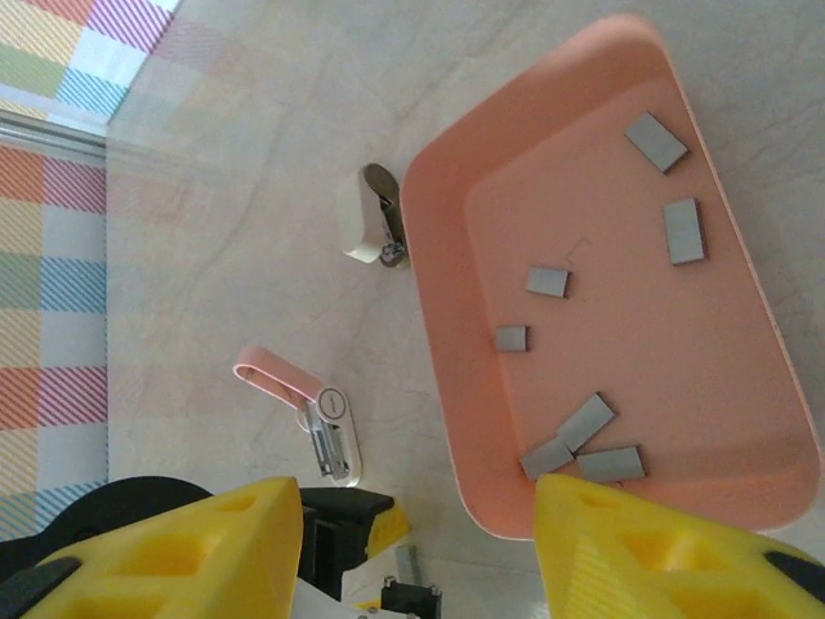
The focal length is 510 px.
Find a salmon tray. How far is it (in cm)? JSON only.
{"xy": [451, 387], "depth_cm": 23.5}
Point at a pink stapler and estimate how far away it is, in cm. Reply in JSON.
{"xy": [303, 406], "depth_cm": 34.2}
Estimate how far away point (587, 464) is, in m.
0.218
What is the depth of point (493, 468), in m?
0.233
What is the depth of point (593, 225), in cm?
22.9
